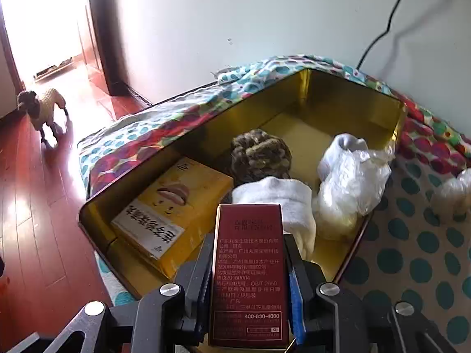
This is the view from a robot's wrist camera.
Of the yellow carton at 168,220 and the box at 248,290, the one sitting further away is the yellow carton.
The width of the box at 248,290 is 27 mm.
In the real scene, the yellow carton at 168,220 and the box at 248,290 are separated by 95 mm, point to point.
